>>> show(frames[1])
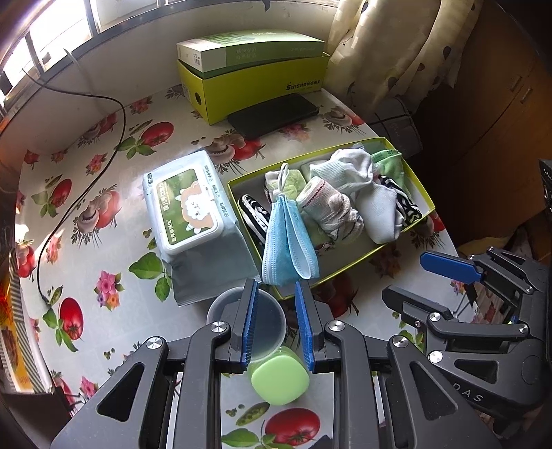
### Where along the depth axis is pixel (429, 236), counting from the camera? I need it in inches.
11.4

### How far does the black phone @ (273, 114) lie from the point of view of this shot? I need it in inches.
13.4

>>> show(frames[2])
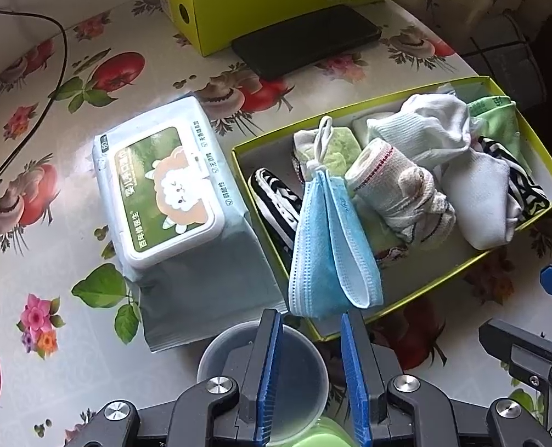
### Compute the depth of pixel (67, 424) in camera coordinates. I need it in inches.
7.9

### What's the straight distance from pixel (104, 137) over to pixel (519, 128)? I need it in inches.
15.1

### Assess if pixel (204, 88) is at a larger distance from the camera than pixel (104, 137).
yep

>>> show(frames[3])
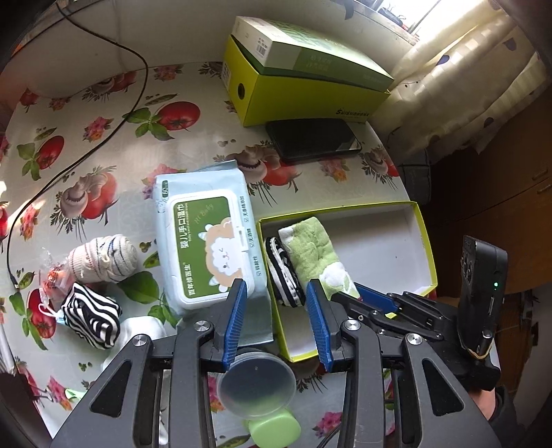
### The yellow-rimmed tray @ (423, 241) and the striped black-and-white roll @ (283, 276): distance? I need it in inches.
10.7

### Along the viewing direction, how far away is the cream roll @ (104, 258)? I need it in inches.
5.9

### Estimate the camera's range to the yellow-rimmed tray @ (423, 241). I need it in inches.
11.9

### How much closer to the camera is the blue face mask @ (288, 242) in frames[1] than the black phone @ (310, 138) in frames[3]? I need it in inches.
4.2

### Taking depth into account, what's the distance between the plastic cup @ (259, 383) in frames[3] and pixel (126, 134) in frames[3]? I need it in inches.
13.8

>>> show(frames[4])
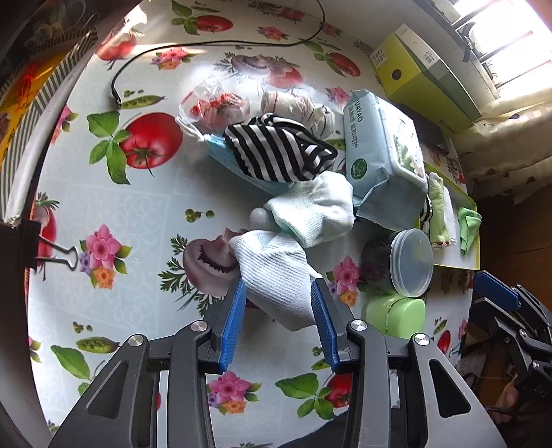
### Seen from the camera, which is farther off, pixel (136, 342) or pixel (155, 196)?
pixel (155, 196)

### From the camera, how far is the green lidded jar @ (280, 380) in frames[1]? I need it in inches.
6.1

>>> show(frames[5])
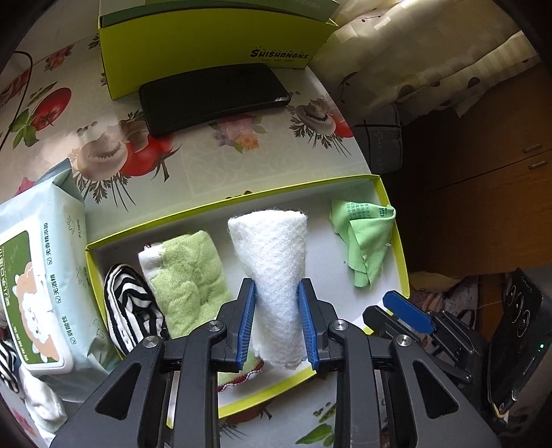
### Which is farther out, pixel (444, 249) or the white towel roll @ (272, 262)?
pixel (444, 249)

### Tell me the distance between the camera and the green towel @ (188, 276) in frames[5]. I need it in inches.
4.7

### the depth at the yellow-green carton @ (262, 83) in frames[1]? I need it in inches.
12.2

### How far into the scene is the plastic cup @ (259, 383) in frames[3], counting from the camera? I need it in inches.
5.9

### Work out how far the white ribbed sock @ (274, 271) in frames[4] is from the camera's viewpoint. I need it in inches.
5.9

